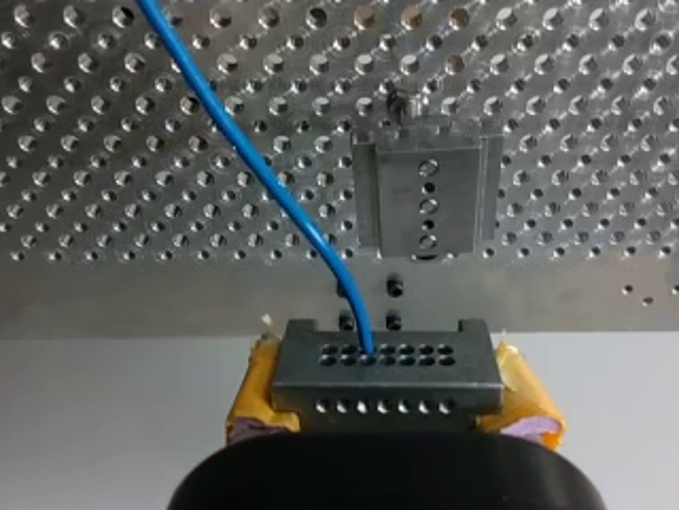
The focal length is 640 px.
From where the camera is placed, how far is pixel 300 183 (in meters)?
0.331

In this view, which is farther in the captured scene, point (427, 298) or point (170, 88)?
point (427, 298)

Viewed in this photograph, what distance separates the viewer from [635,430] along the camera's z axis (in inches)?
17.58

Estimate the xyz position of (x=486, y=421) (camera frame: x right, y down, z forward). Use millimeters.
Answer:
(26, 30, 112)

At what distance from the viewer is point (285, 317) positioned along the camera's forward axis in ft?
1.301

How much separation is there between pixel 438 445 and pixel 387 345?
42 mm

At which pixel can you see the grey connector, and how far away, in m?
(387, 370), 0.115 m

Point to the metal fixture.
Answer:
(416,192)

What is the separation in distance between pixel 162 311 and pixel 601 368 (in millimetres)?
283

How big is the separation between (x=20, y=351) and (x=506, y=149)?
13.69 inches

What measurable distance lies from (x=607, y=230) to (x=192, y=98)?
229 mm

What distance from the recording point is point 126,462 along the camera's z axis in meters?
0.471

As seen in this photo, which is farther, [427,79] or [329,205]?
[329,205]

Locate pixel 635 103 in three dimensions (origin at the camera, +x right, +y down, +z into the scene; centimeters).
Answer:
(14.0, -7.2, 29.8)

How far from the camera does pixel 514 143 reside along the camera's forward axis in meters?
0.313

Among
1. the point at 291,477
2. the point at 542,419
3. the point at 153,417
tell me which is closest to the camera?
the point at 291,477

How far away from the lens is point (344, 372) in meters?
0.115

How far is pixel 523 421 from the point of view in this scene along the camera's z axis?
11.0cm

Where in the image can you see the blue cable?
(245, 145)

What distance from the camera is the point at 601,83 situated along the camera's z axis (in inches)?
11.49
